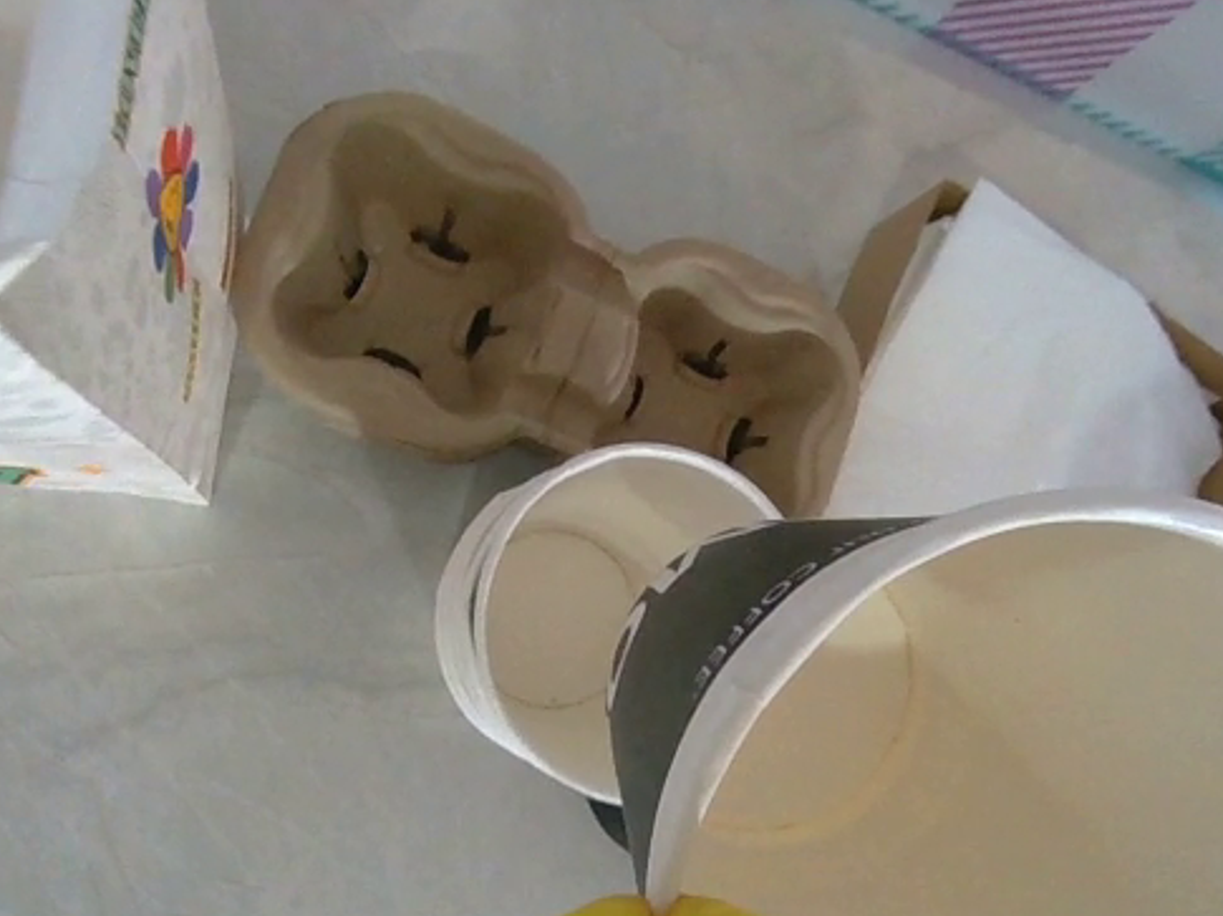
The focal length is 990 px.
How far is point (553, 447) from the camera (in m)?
0.337
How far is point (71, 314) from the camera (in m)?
0.166
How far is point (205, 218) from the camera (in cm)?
26.3
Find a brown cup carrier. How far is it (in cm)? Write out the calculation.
Location: (427, 286)
Opposite edges: (260, 207), (836, 463)
Size in pixels = sqrt((836 - 260)^2 + (463 - 207)^2) = 630 px
Actual size ≈ 21.3 cm
Distance = focal length * actual size / size in pixels = 990 * 21.3 / 630 = 33.5 cm
